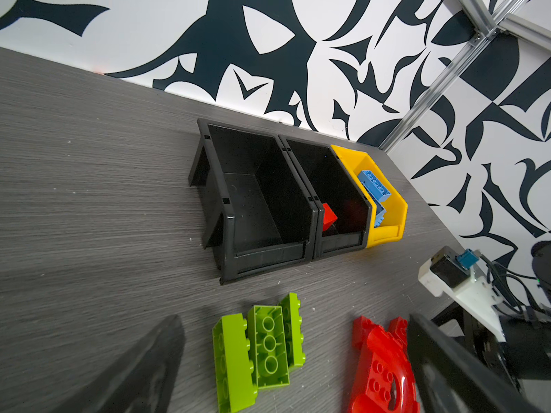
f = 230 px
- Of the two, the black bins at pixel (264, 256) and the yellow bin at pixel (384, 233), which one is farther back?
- The yellow bin is farther.
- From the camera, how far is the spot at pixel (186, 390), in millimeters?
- The spot at pixel (186, 390) sits about 196mm away.
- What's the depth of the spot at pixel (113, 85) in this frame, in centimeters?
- 38.2cm or so.
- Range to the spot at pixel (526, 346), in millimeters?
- It's about 218mm away.
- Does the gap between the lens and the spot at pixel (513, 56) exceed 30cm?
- Yes
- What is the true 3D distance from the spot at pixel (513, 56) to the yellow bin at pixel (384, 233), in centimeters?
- They're about 71.1cm apart.
